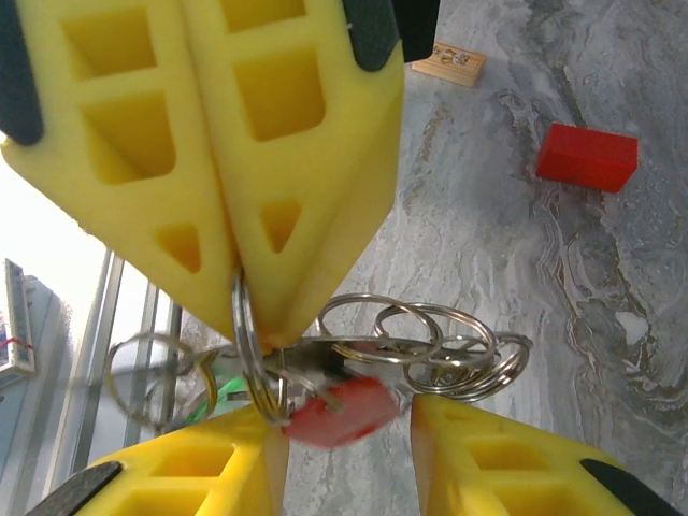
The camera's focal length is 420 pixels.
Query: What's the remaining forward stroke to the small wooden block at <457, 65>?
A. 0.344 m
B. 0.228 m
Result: A. 0.344 m
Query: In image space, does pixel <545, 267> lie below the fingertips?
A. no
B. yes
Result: A. no
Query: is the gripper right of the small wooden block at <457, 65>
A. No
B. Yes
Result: A. No
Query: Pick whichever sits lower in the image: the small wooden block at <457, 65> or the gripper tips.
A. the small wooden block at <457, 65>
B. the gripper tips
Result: B. the gripper tips
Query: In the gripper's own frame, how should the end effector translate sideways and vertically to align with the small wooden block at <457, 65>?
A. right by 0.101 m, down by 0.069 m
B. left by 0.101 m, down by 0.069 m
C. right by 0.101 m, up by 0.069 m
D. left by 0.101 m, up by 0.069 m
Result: C. right by 0.101 m, up by 0.069 m
